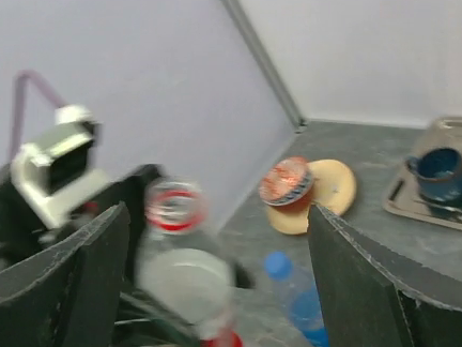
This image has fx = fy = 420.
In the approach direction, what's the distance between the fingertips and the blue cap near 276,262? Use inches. 6.0 in.
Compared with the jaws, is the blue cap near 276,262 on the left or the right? Right.
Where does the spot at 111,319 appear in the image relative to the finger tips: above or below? Below.
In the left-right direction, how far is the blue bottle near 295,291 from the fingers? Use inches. Right: 3.7 in.
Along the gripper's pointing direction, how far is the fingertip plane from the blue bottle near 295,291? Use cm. 12.8 cm.
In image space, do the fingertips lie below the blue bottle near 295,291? No.
